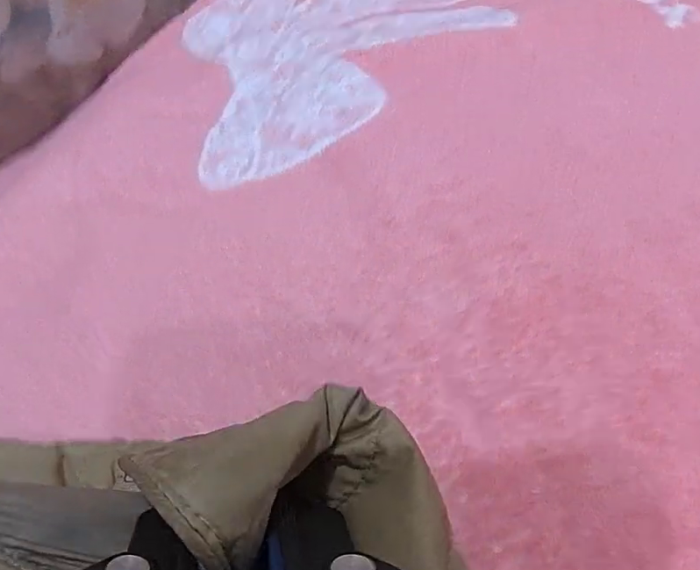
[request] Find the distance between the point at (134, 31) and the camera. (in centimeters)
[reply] Approximately 44.5 centimeters
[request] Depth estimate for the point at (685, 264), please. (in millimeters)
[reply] Approximately 155 millimeters
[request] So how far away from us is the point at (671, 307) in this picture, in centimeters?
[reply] Approximately 14.8 centimeters
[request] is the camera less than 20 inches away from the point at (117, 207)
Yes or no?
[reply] Yes
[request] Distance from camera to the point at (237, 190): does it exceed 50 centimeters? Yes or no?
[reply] No
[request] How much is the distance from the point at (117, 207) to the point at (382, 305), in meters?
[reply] Approximately 0.183 meters
